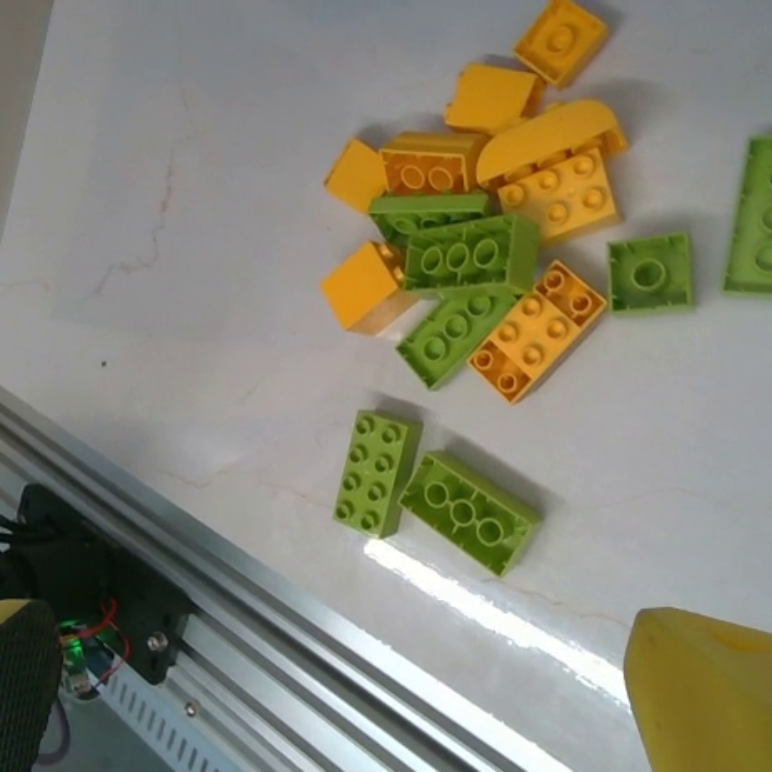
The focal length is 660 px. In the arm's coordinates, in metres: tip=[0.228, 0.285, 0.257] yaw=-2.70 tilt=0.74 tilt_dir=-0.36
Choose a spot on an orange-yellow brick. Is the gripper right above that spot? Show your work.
Orange-yellow brick: pixel (551, 320)
Where the gripper would land: (623, 490)
Error right in the picture ≈ -0.027 m
Error up in the picture ≈ 0.077 m
Picture right, in the arm's axes = (cos(yaw), sin(yaw)) = (cos(-2.70), sin(-2.70)) = (-0.904, -0.427)
Picture up, in the arm's axes = (-sin(yaw), cos(yaw)) = (0.427, -0.904)
Move = error right × picture right + error up × picture up = -0.027 × (-0.904, -0.427) + 0.077 × (0.427, -0.904) = (0.057, -0.058) m
New position = tip + move = (0.228, 0.285) + (0.057, -0.058) = (0.285, 0.227) m
Length of the move = √(0.057² + (-0.058)²) = 0.081 m
Lined up (within 0.02 m)? 0.081 ≥ 0.02, so no
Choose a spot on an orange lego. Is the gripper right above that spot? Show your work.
Orange lego: pixel (569, 199)
Where the gripper would land: (623, 490)
Error right in the picture ≈ -0.018 m
Error up in the picture ≈ 0.132 m
Picture right, in the arm's axes = (cos(yaw), sin(yaw)) = (cos(-2.70), sin(-2.70)) = (-0.904, -0.427)
Picture up, in the arm's axes = (-sin(yaw), cos(yaw)) = (0.427, -0.904)
Move = error right × picture right + error up × picture up = -0.018 × (-0.904, -0.427) + 0.132 × (0.427, -0.904) = (0.073, -0.112) m
New position = tip + move = (0.228, 0.285) + (0.073, -0.112) = (0.301, 0.173) m
Length of the move = √(0.073² + (-0.112)²) = 0.134 m
Lined up (within 0.02 m)? 0.134 ≥ 0.02, so no
